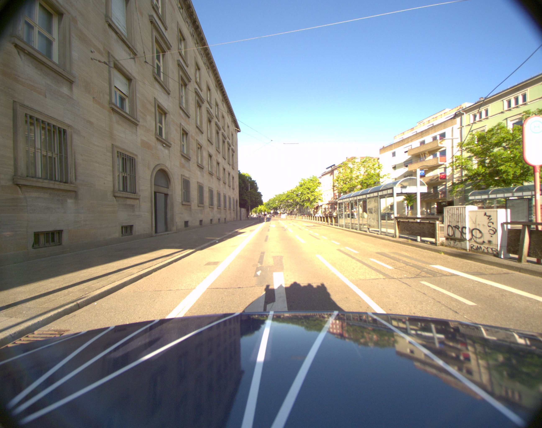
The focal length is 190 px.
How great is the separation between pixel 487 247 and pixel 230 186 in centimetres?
3152

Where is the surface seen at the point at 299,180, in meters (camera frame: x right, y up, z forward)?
(9.84, 12.76, 67.59)

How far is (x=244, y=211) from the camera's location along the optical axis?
168 ft

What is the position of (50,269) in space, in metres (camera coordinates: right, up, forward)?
(-6.45, -1.55, 5.54)

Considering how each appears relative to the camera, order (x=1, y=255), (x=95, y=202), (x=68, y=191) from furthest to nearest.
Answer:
(x=95, y=202) → (x=68, y=191) → (x=1, y=255)

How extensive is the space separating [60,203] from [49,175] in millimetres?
1030

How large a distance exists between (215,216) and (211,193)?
3021 mm

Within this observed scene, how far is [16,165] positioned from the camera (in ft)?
18.2

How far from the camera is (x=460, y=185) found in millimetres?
23417

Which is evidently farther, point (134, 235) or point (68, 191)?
point (134, 235)

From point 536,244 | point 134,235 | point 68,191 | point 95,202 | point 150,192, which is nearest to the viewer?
point 536,244

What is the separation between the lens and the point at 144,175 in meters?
11.1

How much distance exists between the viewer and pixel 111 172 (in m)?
8.79

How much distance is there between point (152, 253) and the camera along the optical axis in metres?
7.98

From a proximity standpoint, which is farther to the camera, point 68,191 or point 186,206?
point 186,206

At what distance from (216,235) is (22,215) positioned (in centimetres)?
962

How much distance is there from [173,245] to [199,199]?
1028 cm

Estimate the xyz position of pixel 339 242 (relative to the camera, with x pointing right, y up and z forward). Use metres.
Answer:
(3.58, -1.41, 10.03)

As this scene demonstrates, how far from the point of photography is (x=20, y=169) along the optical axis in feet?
18.3

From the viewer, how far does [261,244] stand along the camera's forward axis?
34.8ft

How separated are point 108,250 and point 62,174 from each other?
3.35 meters

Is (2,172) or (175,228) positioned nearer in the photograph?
(2,172)

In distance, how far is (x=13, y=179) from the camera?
5.46 meters
